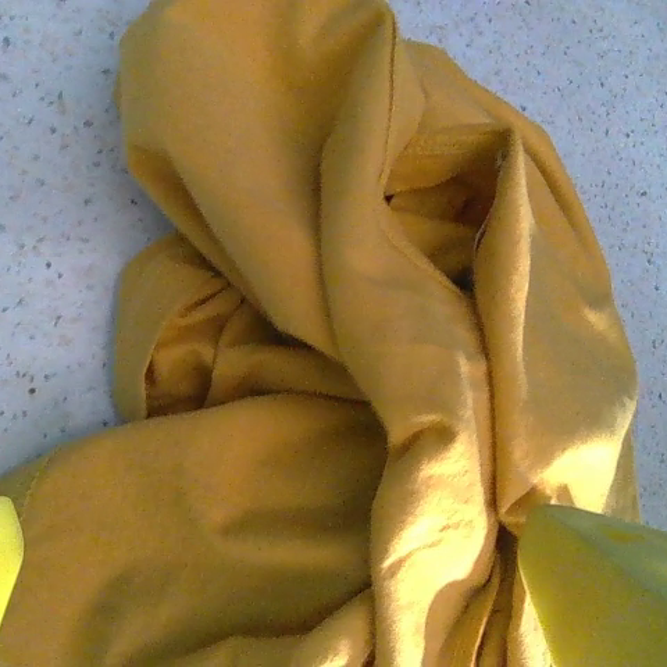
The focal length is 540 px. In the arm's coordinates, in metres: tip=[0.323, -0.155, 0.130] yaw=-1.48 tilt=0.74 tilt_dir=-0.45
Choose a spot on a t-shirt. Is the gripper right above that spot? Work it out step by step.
T-shirt: pixel (345, 348)
Going straight down, the gripper lands at: (159, 480)
Offset right in the picture ≈ 0.042 m
Offset up in the picture ≈ 0.038 m
Picture right, in the arm's axes = (cos(yaw), sin(yaw)) = (cos(-1.48), sin(-1.48)) = (0.091, -0.996)
Picture up, in the arm's axes = (-sin(yaw), cos(yaw)) = (0.996, 0.091)
Move = offset right * picture right + offset up * picture up = 0.042 * (0.091, -0.996) + 0.038 * (0.996, 0.091) = (0.042, -0.038) m
Goal = tip + move = (0.323, -0.155) + (0.042, -0.038) = (0.365, -0.193) m
Length of the move = sqrt(0.042^2 + (-0.038)^2) = 0.057 m
Lined up (within 0.02 m)? 0.057 >= 0.02, so no
